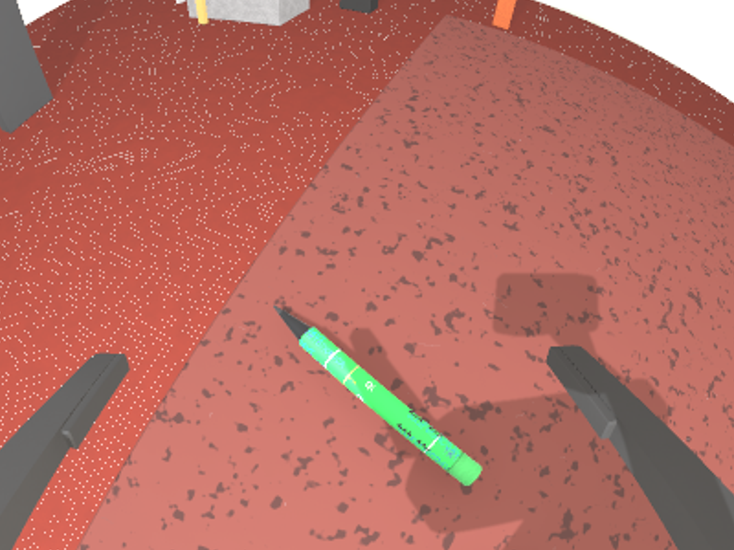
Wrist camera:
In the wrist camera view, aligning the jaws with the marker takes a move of 2 cm to the right and 8 cm down.
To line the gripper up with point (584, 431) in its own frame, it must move 11 cm down.
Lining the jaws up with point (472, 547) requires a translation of 6 cm to the right and 13 cm down.
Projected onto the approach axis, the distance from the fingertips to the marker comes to 8 cm.
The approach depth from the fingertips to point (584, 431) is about 7 cm.
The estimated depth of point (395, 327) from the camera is 22 cm.
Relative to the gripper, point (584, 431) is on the right.
